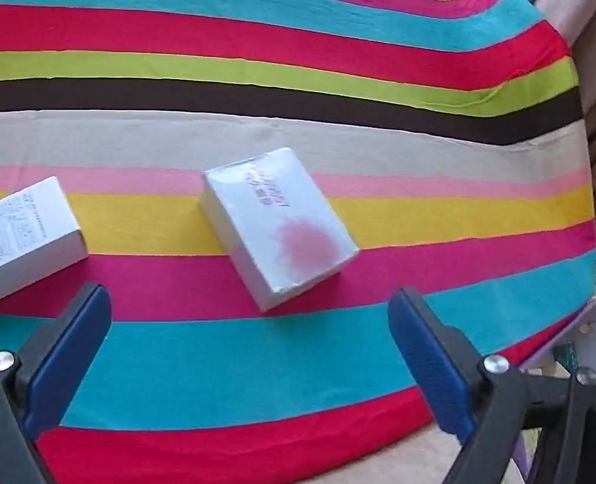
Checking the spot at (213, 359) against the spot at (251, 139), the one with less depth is the spot at (213, 359).
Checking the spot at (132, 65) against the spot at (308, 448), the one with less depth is the spot at (308, 448).
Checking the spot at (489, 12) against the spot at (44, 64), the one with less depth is the spot at (44, 64).
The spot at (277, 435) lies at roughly 0.188 metres from the camera.
